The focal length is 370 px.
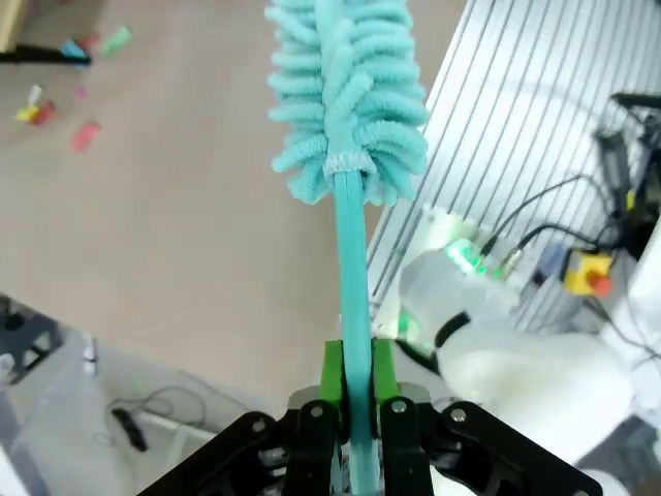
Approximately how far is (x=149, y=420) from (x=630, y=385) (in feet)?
6.804

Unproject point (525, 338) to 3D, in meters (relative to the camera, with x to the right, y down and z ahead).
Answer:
(0.196, 0.086, 0.348)

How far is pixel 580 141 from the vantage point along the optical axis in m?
0.537

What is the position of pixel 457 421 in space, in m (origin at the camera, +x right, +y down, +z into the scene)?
(0.035, 0.047, 0.096)

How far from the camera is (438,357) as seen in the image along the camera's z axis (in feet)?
1.419

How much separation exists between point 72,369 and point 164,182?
182.1 cm

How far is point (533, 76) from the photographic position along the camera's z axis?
1.645 ft

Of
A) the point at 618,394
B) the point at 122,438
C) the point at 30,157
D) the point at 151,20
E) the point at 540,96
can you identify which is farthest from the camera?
the point at 122,438

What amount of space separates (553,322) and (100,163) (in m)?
0.820

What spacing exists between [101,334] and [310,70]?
52.6 cm

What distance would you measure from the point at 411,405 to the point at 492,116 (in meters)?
0.544

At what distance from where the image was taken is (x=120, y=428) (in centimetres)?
177.7

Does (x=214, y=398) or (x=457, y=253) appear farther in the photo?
(x=214, y=398)

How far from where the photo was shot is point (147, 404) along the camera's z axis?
1.683 m

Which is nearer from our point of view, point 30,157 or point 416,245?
point 30,157

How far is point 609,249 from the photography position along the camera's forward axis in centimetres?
59.5

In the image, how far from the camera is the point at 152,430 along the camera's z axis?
177.0 centimetres

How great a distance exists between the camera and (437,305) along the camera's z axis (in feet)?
1.607

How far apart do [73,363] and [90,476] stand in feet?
4.475

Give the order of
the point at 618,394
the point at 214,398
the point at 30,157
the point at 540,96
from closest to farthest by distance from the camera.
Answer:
1. the point at 618,394
2. the point at 30,157
3. the point at 540,96
4. the point at 214,398

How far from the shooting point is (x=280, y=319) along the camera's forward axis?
1.586 feet

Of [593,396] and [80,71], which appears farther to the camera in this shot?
[80,71]

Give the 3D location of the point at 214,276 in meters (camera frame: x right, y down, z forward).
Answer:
(-0.151, 0.027, 0.455)
